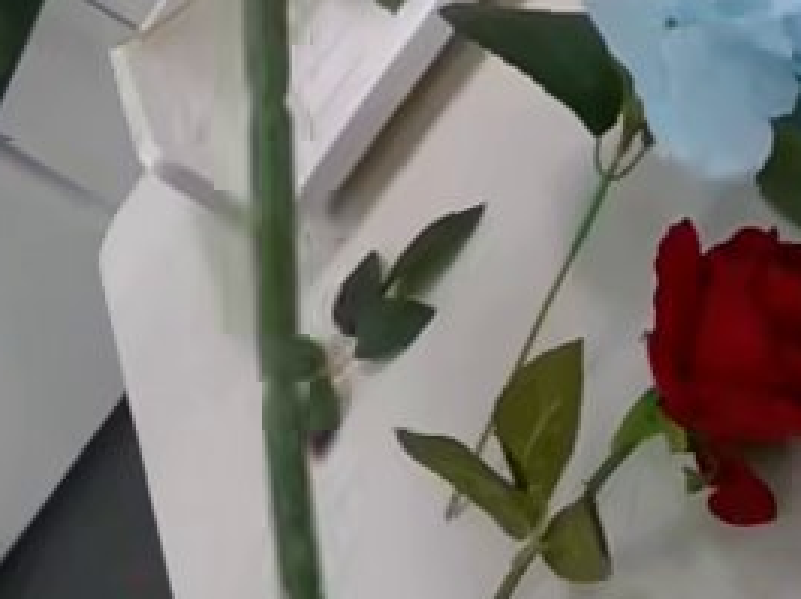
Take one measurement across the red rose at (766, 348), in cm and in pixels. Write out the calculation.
Physical span ≈ 9.5 cm
Edge pixels: (747, 521), (779, 236)
Span in the image = √((779 - 747)² + (521 - 236)²) = 287 px
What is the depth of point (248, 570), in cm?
62.8
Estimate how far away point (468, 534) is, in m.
0.504
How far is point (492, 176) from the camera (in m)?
0.633
